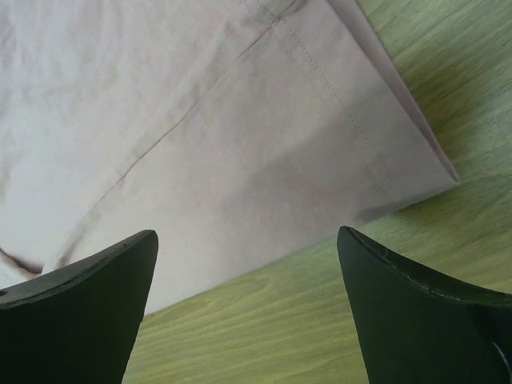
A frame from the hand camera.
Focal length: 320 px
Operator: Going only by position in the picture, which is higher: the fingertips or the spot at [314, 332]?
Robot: the fingertips
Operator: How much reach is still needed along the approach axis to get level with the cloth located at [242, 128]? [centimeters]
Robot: 6.1 centimeters
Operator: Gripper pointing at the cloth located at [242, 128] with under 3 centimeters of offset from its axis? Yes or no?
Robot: yes
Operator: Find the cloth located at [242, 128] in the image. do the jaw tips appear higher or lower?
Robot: lower
